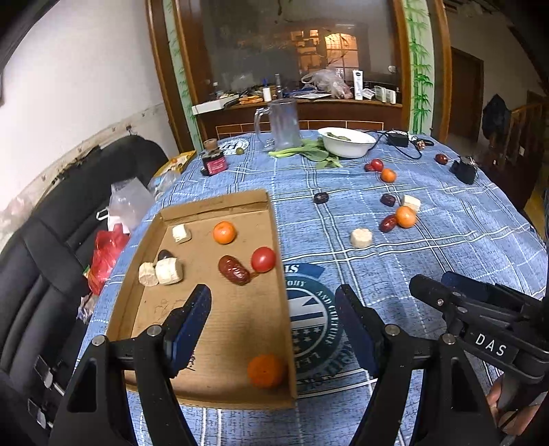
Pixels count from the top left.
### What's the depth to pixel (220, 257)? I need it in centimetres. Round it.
That's 29 centimetres.

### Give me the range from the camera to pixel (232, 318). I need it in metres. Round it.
Looks like 0.21 metres.

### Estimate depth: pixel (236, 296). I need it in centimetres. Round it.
Around 24 centimetres.

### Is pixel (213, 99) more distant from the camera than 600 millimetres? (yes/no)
Yes.

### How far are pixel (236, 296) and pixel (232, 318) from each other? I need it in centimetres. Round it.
Roughly 3 centimetres.

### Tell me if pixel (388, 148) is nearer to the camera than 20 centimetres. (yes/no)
No.

